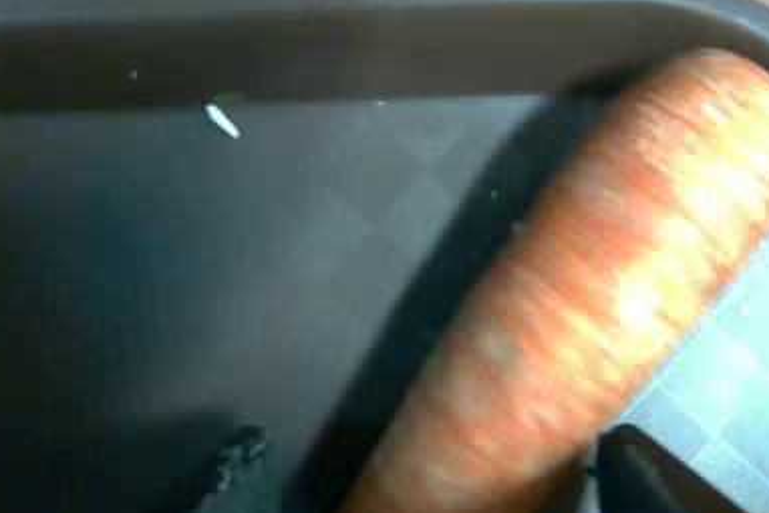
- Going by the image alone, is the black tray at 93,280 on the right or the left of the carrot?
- Left
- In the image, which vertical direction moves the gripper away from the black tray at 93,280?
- Down
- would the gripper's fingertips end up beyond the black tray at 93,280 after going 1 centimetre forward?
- No
